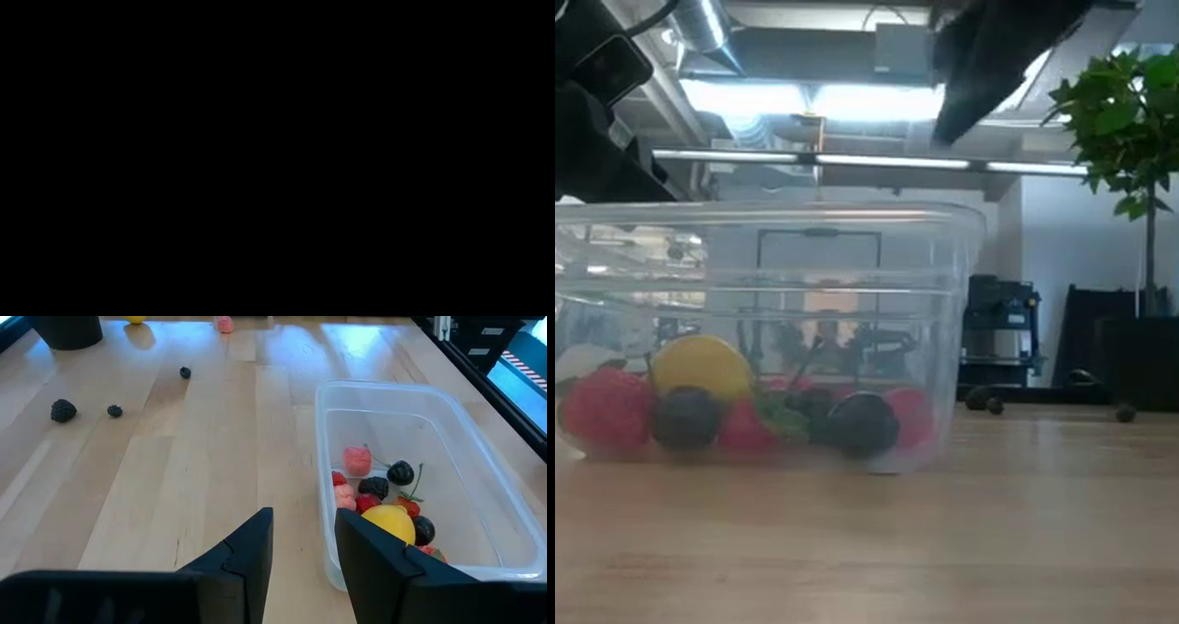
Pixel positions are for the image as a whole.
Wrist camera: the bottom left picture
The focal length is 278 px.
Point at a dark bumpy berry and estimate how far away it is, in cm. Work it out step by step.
Location: (62, 411)
Edge pixels: (53, 419), (70, 403)
Apparent size = sqrt((70 - 53)**2 + (419 - 403)**2) = 23 px
Real size ~ 2.7 cm
Depth = focal length * real size / apparent size = 278 * 2.7 / 23 = 32.6 cm
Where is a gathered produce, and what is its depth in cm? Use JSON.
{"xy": [380, 496], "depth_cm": 27.0}
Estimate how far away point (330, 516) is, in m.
0.20
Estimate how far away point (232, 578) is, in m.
0.05
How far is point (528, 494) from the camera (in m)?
0.29
